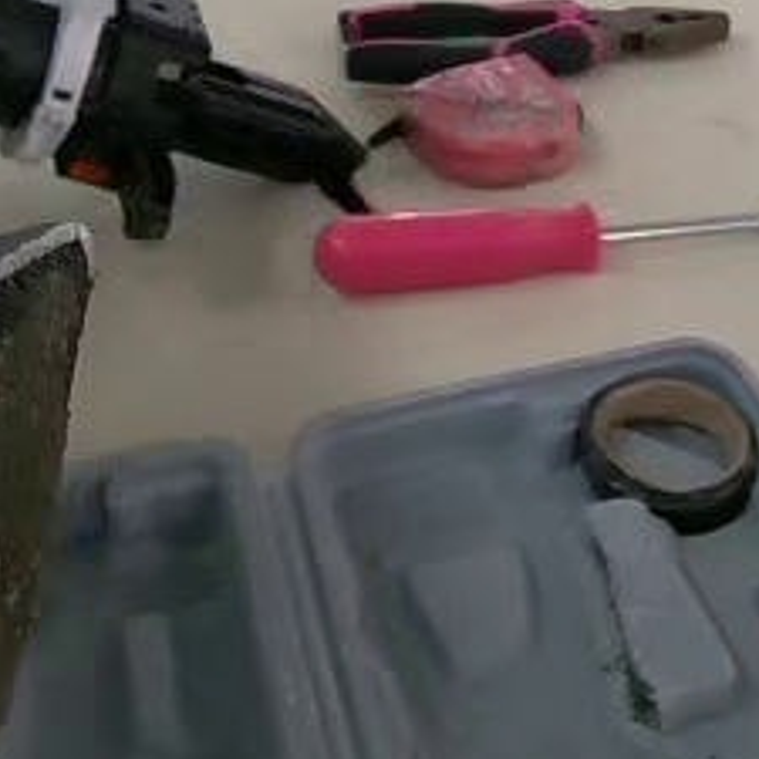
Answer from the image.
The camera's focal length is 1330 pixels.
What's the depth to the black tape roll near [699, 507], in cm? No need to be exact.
30 centimeters
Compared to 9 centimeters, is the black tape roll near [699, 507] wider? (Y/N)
N
